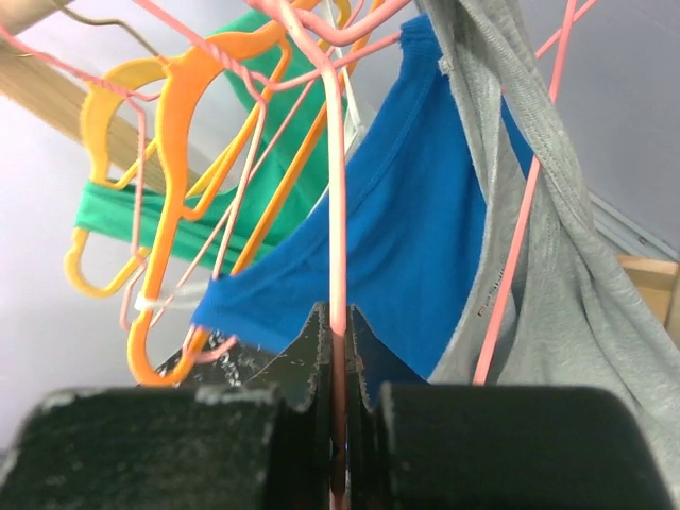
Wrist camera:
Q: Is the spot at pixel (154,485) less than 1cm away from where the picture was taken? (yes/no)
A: no
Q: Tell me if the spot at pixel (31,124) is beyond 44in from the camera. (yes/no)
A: no
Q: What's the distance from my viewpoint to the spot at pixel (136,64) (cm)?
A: Looking through the camera, the spot at pixel (136,64) is about 34.4cm away.
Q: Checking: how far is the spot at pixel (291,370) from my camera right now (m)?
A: The estimated depth of the spot at pixel (291,370) from the camera is 0.088m.
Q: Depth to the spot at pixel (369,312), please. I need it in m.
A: The estimated depth of the spot at pixel (369,312) from the camera is 0.365m.
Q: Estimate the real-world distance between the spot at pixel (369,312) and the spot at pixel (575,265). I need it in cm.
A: As the crow flies, the spot at pixel (369,312) to the spot at pixel (575,265) is 17.0cm.
